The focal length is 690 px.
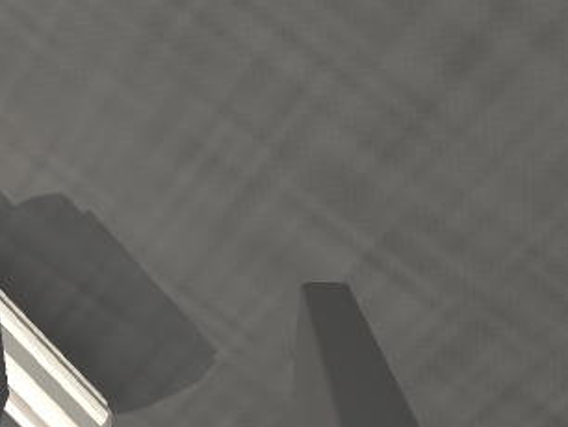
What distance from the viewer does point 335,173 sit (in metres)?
0.159

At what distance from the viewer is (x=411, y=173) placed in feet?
0.523

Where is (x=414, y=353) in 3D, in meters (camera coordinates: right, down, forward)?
(0.031, 0.033, 0.178)

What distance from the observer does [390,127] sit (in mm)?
155

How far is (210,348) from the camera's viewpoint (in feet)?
0.584

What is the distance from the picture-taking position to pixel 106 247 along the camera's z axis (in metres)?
0.167

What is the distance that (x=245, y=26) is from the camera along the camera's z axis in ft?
0.478

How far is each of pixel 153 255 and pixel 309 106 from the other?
5.3cm

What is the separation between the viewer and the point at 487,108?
0.504 ft

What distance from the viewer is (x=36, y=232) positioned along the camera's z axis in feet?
0.542

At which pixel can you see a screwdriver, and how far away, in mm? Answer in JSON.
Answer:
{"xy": [30, 355], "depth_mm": 164}

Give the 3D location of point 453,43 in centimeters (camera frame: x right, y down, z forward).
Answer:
(3.5, -3.6, 14.8)
